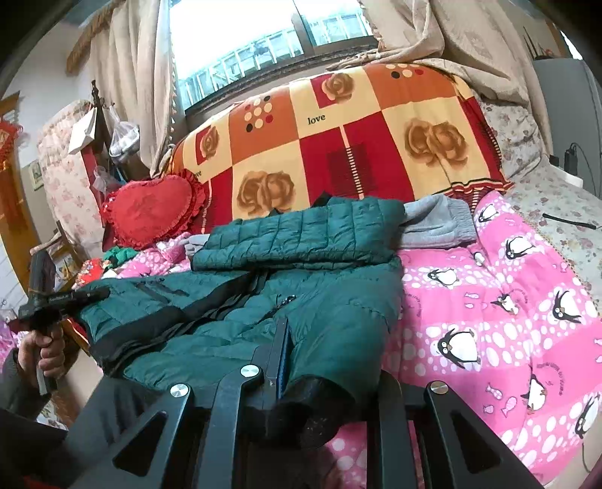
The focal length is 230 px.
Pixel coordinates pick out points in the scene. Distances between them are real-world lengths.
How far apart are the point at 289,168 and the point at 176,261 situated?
47.6 cm

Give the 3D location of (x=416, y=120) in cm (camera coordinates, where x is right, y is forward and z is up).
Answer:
(31.2, 48.3, 38.8)

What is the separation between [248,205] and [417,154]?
0.511 metres

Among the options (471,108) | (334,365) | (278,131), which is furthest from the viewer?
(278,131)

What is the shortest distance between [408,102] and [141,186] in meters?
0.988

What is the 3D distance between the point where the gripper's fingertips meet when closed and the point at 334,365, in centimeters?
5.3

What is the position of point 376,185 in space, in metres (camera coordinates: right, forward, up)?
(0.191, 0.550, 0.201)

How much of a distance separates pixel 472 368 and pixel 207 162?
935 millimetres

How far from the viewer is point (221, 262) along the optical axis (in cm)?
31.2

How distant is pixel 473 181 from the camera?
1.354 feet

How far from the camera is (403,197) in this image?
52.2 centimetres

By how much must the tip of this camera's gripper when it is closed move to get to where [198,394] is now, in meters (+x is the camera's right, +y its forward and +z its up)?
(-0.039, -0.060, -0.012)

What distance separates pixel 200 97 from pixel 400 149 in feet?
4.446

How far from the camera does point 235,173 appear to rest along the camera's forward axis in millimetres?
715

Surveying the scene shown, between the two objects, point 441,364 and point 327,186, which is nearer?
point 441,364

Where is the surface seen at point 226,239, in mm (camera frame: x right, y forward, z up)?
(-119, 351, 38)

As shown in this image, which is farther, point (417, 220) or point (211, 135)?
point (211, 135)

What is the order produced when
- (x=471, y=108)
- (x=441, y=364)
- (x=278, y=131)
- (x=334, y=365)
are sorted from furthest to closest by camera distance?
1. (x=278, y=131)
2. (x=471, y=108)
3. (x=441, y=364)
4. (x=334, y=365)

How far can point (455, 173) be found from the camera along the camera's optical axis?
0.445 meters

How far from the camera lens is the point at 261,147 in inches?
26.35

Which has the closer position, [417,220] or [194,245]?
[417,220]

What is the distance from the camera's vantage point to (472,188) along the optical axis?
41.4 centimetres

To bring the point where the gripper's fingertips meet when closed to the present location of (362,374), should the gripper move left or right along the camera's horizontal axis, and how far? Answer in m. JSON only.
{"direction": "right", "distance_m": 0.022}

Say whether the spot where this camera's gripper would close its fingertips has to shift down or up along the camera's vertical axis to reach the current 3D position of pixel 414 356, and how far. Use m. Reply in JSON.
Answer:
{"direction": "down", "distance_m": 0.064}

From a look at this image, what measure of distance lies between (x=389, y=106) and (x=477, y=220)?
0.393m

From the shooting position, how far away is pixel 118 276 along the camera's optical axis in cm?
57.7

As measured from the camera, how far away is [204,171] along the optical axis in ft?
2.559
